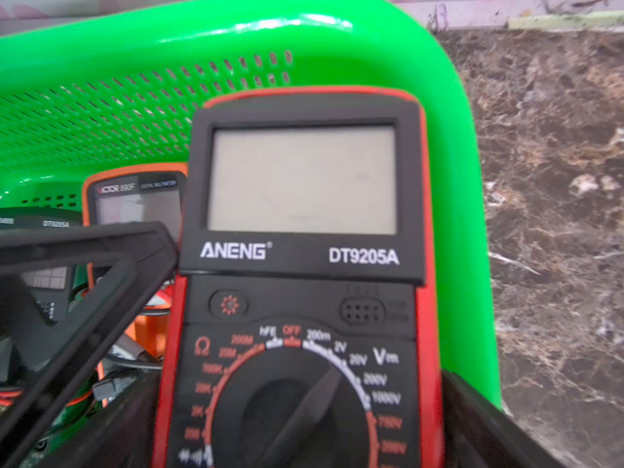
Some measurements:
Please state how far the red ANENG multimeter at [338, 203] has to travel left/right, up/down and forward/back, in directions relative to the camera, to get to the orange multimeter at [135, 193]. (in centimetres) 11cm to the left, then 1cm up, then 9cm forward
How should the gripper move sideways to line up with the bright green perforated plastic basket at [23, 112]: to the left or to the right? Left
Seen from the camera, does the red ANENG multimeter at [338, 203] have to move closer or farther to get over to the bright green perforated plastic basket at [23, 112]? Farther
Based on this camera view, which vertical direction (down or up) increases the gripper's clearance from the bright green perforated plastic basket at [23, 112]? Down
